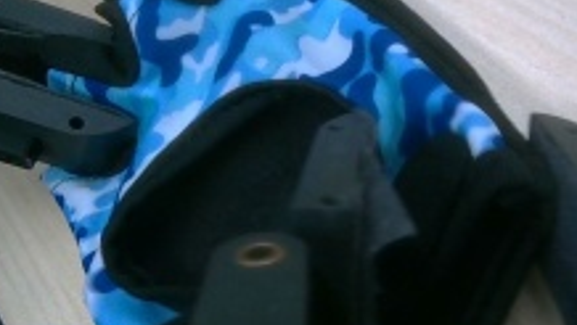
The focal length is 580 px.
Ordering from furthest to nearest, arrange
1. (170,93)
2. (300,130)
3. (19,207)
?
(19,207) → (170,93) → (300,130)

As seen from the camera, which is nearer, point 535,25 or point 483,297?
point 483,297

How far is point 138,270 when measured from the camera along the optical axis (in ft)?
0.333

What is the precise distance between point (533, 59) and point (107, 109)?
9.5 cm

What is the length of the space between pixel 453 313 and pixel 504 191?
1.9 centimetres

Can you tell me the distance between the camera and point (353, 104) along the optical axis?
0.098 meters

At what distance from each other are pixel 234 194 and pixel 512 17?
72mm

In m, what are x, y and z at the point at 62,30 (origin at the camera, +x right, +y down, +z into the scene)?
(-0.050, -0.030, 0.139)

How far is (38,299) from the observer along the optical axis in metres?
0.164

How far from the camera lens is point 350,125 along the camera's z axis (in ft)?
0.295

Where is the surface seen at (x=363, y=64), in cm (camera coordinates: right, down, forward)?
(1.3, -1.7, 9.8)

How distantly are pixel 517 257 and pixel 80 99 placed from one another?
0.101 meters

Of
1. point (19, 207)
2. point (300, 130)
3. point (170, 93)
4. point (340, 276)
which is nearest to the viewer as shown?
point (340, 276)

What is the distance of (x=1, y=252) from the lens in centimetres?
17.7

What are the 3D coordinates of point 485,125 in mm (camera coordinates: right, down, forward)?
(30, -6, 83)

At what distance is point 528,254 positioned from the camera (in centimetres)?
8.2

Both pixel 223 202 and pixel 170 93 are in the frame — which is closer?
pixel 223 202

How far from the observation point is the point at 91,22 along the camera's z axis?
0.141 m

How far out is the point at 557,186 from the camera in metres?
0.078

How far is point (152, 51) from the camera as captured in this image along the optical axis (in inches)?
5.28

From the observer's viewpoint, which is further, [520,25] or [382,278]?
[520,25]

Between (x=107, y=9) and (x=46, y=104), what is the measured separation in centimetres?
2.5

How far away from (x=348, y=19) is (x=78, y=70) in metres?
0.071
